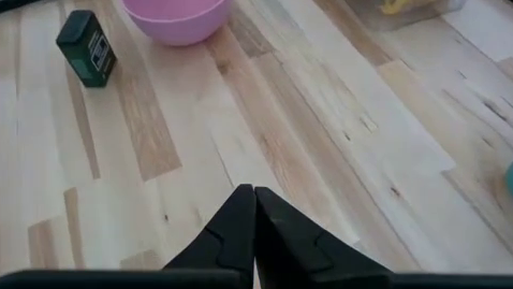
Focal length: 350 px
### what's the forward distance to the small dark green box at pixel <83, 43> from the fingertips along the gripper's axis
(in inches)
12.8in

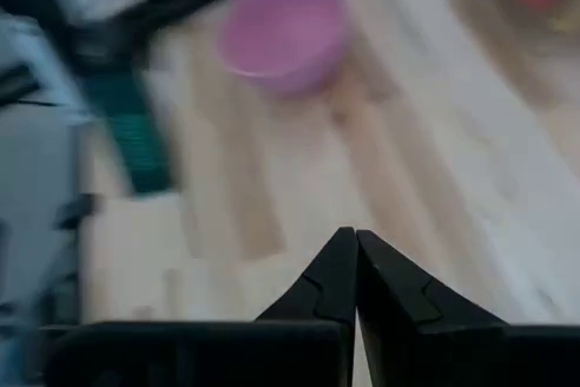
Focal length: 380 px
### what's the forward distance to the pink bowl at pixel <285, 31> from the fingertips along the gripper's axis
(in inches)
15.9in

